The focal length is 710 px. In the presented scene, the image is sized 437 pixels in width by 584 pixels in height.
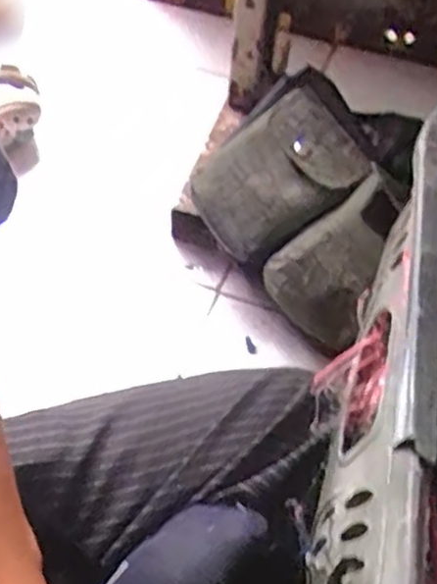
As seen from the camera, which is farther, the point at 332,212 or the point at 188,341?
the point at 188,341

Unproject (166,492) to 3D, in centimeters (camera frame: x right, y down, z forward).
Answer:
(-3.8, 14.5, 50.6)

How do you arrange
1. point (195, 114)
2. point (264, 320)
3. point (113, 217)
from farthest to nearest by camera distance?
point (113, 217) > point (195, 114) > point (264, 320)

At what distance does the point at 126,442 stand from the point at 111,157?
0.76 m

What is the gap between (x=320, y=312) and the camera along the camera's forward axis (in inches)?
27.04

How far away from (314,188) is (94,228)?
2.033 feet

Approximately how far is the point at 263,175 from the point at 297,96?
3.27 inches

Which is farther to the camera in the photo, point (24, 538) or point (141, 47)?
point (141, 47)

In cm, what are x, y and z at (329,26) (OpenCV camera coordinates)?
(15.6, -37.3, 105.6)

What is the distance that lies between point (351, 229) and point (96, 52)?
69.7 cm

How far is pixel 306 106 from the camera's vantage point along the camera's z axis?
723mm

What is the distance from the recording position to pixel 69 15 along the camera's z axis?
4.016 feet

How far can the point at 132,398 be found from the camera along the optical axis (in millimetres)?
547

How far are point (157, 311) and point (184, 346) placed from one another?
0.286ft

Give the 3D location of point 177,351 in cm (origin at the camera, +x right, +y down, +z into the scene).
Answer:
(-6.5, 9.6, 114.0)

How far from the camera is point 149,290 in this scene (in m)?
1.20

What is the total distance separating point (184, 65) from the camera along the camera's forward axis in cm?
109.6

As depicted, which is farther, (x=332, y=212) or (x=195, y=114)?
(x=195, y=114)

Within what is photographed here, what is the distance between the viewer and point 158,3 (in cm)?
112.2

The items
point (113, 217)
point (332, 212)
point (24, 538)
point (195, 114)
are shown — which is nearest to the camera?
point (24, 538)

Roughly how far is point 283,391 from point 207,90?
2.072 feet

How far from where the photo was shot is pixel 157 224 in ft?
3.88

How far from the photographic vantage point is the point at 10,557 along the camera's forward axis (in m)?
0.36
